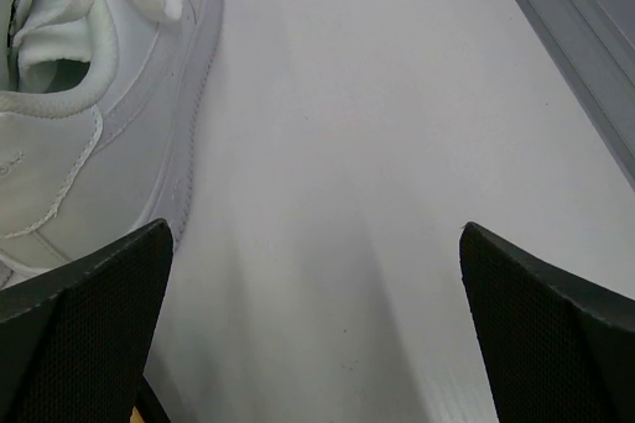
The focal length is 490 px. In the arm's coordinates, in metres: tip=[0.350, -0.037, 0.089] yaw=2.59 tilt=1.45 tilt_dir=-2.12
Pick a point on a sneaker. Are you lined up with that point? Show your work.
Sneaker: pixel (12, 58)
Where the gripper would land, going straight down: (321, 308)
Error right in the picture ≈ -0.119 m
Error up in the picture ≈ 0.076 m
Picture right, in the arm's axes = (cos(yaw), sin(yaw)) = (cos(2.59), sin(2.59)) = (-0.852, 0.524)
Picture up, in the arm's axes = (-sin(yaw), cos(yaw)) = (-0.524, -0.852)
Move = error right · picture right + error up · picture up = -0.119 · (-0.852, 0.524) + 0.076 · (-0.524, -0.852) = (0.062, -0.127) m
Goal = tip + move = (0.350, -0.037) + (0.062, -0.127) = (0.412, -0.164) m
Distance to move = √(0.062² + (-0.127)²) = 0.141 m
Lined up (within 0.02 m)? 0.141 ≥ 0.02, so no
